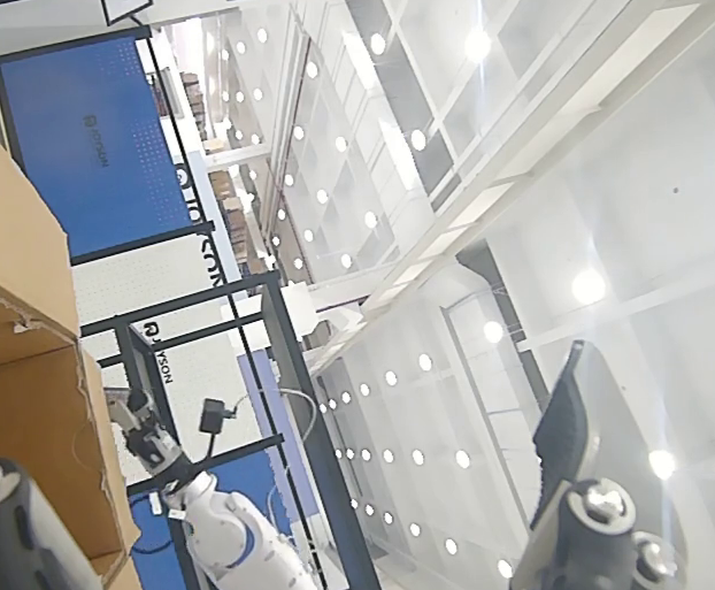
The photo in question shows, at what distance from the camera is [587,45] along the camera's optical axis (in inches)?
196.88

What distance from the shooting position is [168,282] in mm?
3315

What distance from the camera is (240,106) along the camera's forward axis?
18.900 feet

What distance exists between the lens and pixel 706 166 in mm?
5195

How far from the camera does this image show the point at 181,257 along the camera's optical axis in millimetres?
3373

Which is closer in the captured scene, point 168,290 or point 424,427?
point 168,290

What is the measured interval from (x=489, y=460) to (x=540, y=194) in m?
2.977

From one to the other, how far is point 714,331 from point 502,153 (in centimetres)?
258.5

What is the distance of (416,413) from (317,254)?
2246mm

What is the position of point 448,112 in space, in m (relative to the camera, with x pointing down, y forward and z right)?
(-1.815, 5.670, 0.902)

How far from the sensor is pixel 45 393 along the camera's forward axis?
53.7 centimetres

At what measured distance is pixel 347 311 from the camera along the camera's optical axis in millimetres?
6396

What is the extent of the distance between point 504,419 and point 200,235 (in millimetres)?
4177

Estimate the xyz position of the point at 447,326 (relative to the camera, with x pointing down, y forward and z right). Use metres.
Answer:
(0.365, 6.517, 1.038)

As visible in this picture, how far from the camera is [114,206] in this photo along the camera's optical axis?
339.0cm

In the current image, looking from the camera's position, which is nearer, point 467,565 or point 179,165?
point 179,165

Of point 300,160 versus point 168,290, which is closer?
point 168,290

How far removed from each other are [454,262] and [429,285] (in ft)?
1.295

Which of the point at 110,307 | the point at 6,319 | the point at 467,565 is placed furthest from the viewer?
the point at 467,565

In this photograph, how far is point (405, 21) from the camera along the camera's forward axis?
17.697 feet

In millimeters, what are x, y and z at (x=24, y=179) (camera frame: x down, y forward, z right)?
(-101, 452, -287)

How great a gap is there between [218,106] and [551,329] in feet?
13.914

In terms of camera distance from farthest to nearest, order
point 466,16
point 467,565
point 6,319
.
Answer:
1. point 467,565
2. point 466,16
3. point 6,319
